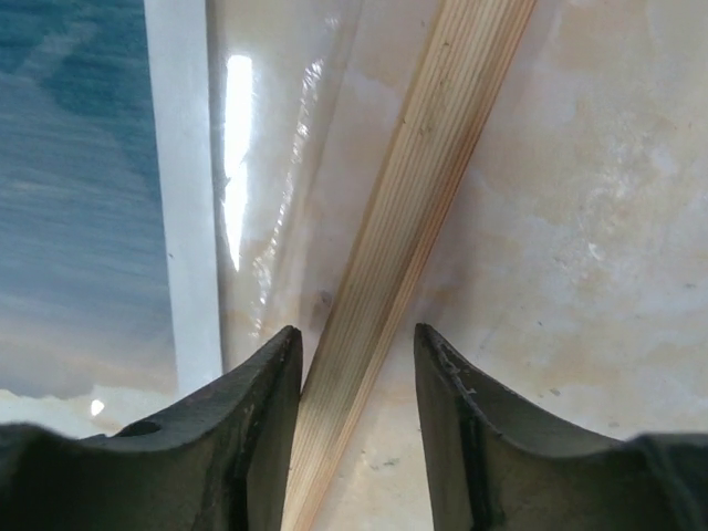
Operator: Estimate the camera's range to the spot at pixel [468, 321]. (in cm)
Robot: 14.3 cm
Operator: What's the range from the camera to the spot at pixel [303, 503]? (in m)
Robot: 0.179 m
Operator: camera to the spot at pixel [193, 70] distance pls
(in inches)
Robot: 5.0 in
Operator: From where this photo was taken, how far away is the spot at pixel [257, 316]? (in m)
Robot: 0.156 m
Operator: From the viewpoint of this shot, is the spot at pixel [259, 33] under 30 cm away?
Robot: Yep
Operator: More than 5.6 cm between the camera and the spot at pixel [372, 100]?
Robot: Yep
